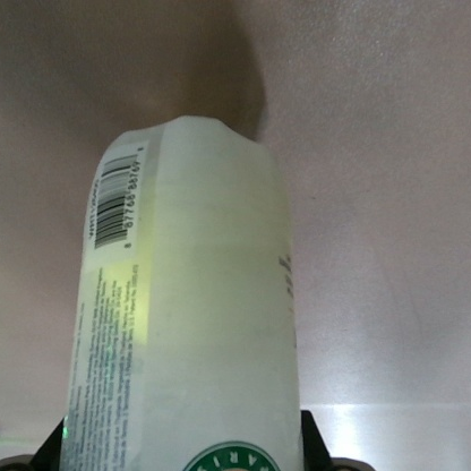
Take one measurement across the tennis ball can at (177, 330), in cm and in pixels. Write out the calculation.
Actual size ≈ 6.4 cm
Opposite edges: (75, 330), (294, 330)
Apparent size = 294 − 75 = 219 px
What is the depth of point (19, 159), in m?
0.20
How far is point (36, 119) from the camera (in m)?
0.18
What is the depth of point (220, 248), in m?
0.12
